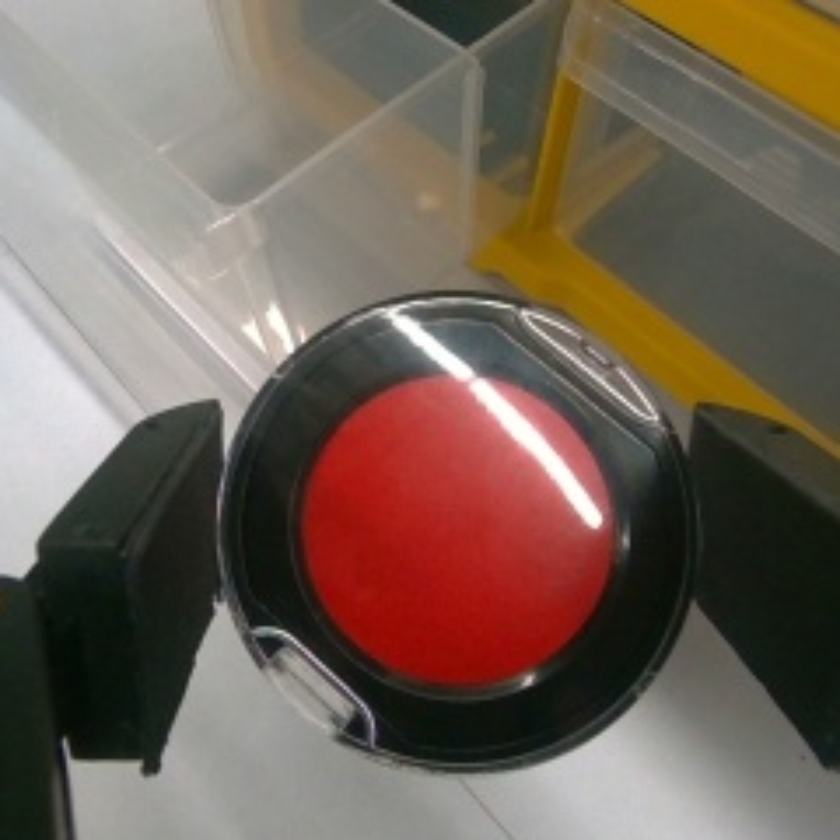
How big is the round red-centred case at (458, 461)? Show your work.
Real size ~ 5.1 cm
Edge pixels: (458, 295), (458, 768)
Size in the image = 768 - 295 = 473 px
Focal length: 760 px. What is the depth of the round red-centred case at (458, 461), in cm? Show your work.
Distance = focal length * real size / size in the image = 760 * 5.1 / 473 = 8.2 cm
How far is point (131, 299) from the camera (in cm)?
26.7
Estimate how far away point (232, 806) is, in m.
0.19
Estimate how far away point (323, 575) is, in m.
0.08
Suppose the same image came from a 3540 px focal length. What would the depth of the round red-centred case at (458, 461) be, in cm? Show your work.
Distance = focal length * real size / size in the image = 3540 * 5.1 / 473 = 38.2 cm
